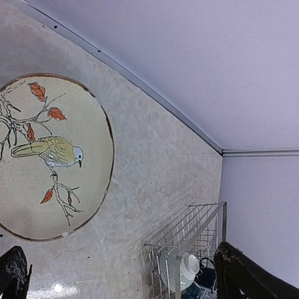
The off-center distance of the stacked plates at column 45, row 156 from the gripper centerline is 8.5 cm to the left.
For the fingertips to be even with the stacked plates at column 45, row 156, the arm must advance 15.9 cm.
